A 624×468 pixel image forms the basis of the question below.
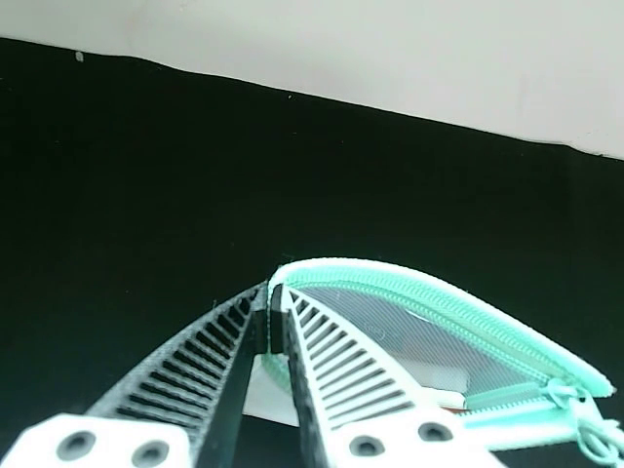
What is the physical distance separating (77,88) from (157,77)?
0.05 m

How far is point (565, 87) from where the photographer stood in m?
0.33

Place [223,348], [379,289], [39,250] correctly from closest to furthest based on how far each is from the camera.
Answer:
[223,348], [379,289], [39,250]

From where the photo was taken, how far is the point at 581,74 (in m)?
0.33

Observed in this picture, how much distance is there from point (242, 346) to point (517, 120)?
0.29 m

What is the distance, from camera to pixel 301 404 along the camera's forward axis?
98 millimetres

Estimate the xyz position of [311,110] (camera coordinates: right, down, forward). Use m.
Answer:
(0.006, -0.078, 0.295)

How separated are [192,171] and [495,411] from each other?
20.7 centimetres

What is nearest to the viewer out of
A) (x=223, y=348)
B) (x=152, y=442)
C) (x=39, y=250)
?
(x=152, y=442)

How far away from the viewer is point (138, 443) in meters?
0.07

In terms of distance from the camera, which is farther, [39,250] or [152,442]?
[39,250]

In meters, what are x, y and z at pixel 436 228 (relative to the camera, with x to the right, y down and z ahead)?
(0.093, 0.000, 0.305)

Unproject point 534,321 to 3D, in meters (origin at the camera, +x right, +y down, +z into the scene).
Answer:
(0.163, 0.065, 0.312)

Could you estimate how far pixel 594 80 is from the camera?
0.33 meters

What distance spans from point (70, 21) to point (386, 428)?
0.30m

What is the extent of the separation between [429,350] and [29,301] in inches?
8.65

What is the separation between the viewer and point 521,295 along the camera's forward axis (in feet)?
1.02

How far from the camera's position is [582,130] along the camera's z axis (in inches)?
12.91

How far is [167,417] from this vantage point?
3.30 inches

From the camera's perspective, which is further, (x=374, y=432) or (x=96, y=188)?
(x=96, y=188)

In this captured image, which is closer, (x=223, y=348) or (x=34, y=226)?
(x=223, y=348)

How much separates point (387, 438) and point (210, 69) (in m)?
0.26

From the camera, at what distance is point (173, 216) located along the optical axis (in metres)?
0.27
